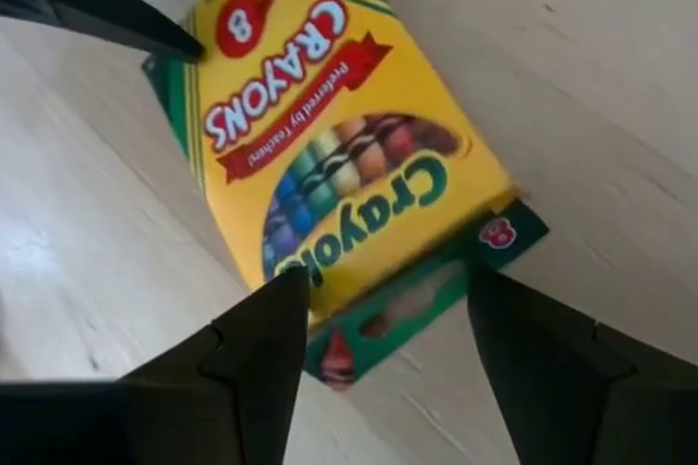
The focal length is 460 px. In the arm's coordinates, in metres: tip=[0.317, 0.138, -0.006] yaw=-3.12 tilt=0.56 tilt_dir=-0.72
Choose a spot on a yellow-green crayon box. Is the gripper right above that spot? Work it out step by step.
Yellow-green crayon box: pixel (358, 183)
Spot straight below the gripper: (395, 286)
Gap right in the image ≈ -0.006 m
Gap up in the image ≈ 0.024 m
Image right, in the arm's axes = (cos(yaw), sin(yaw)) = (cos(-3.12), sin(-3.12)) = (-1.000, -0.022)
Image up, in the arm's axes = (-sin(yaw), cos(yaw)) = (0.022, -1.000)
Move = gap right × image right + gap up × image up = -0.006 × (-1.000, -0.022) + 0.024 × (0.022, -1.000) = (0.007, -0.024) m
Goal = tip + move = (0.317, 0.138) + (0.007, -0.024) = (0.324, 0.114) m
Distance to move = √(0.007² + (-0.024)²) = 0.025 m
Lined up (within 0.02 m)? 0.025 ≥ 0.02, so no
